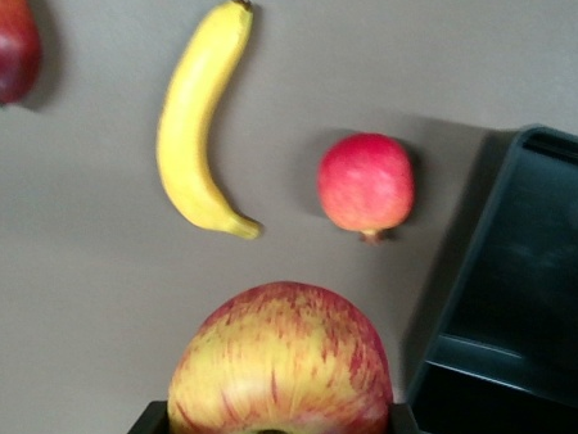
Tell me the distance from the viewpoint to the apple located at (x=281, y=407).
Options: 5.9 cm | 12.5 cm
12.5 cm
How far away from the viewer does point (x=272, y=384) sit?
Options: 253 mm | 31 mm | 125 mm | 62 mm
125 mm
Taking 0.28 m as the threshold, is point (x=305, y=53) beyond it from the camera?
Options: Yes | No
Yes
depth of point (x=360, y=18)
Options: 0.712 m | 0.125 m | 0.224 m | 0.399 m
0.399 m
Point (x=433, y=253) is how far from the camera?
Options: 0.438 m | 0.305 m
0.438 m
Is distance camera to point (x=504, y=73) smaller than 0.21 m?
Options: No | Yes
No
